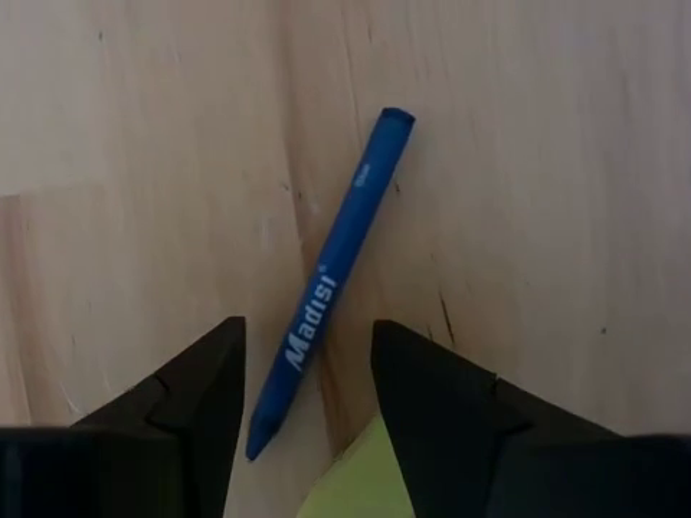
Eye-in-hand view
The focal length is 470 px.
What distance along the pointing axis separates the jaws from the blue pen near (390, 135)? 0.007 m
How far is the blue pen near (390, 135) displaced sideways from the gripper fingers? Right 0.014 m
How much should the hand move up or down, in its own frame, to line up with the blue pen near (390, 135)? Up 0.047 m
